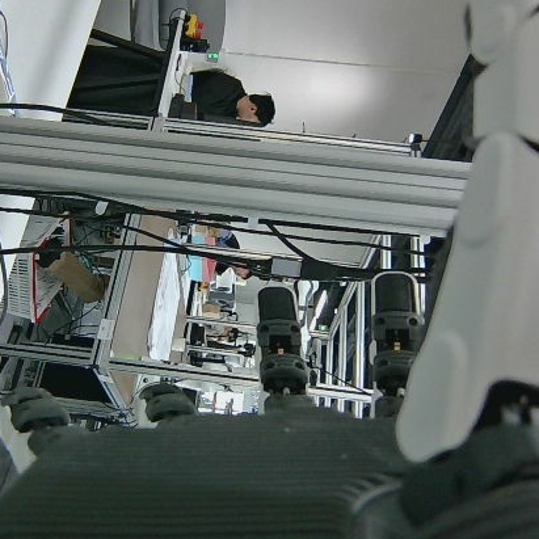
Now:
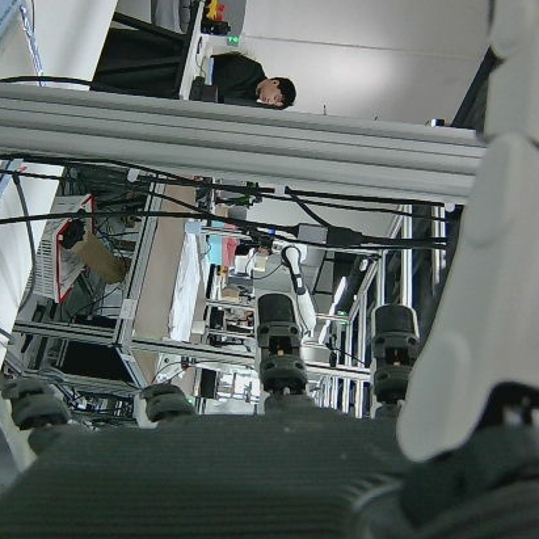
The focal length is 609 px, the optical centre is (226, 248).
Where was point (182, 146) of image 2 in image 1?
[155, 179]
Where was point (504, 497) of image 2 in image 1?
on the gripper
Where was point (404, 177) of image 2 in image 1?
[381, 214]
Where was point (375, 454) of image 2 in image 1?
on the gripper
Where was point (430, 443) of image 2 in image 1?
on the gripper
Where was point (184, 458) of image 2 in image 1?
on the gripper
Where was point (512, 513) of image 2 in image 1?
on the gripper
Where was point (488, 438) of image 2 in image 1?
on the gripper
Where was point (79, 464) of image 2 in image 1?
on the gripper
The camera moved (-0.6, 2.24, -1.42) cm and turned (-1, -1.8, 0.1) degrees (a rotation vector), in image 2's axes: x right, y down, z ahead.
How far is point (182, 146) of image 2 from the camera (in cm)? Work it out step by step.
In image 1: (155, 179)
Lens distortion: small
Corrected for the turn = (155, 179) rotated by (1, 1.8, -0.1) degrees = (174, 169)
Parallax in y = 169 − 146 = 23 px
Pixels from centre = 169 − 248 = -79 px
Depth = (focal length × move down − pixels from centre × move ahead) / parallax = (609 × 2.24 − (-79) × (-1.42)) / 23 = (1364.16 − 112.18) / 23 = 1251.98 / 23 = 54.4 cm
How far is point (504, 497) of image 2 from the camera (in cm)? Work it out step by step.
In image 1: it moves with the camera, so can't triangulate
Depth by eye ≈ 6.5 cm
